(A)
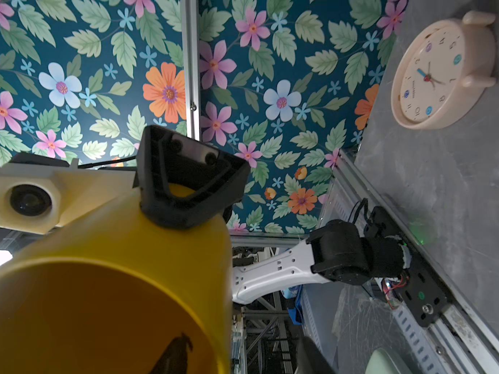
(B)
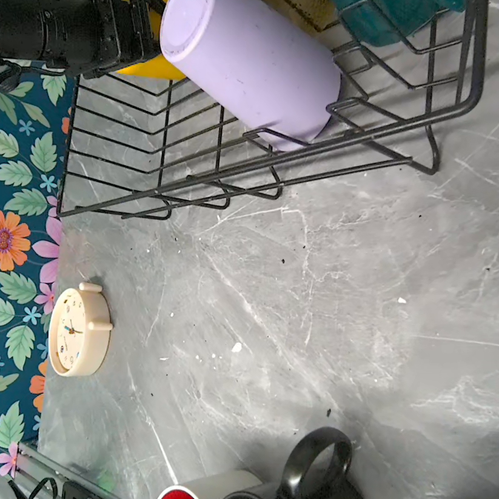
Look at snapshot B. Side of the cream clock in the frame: left.
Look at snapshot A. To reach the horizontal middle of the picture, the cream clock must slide left.
